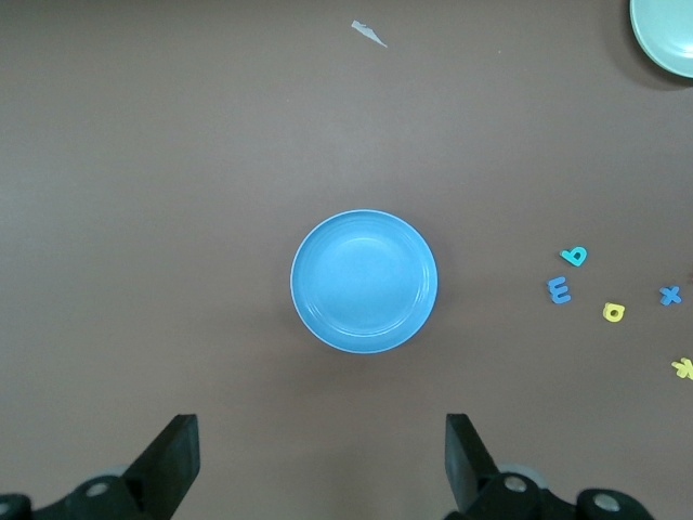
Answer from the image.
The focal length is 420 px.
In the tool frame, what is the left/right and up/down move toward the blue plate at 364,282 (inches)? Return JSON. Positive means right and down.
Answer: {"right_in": 1.2, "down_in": 0.0}
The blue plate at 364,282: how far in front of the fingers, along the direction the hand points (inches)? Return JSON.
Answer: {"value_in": 16.7}
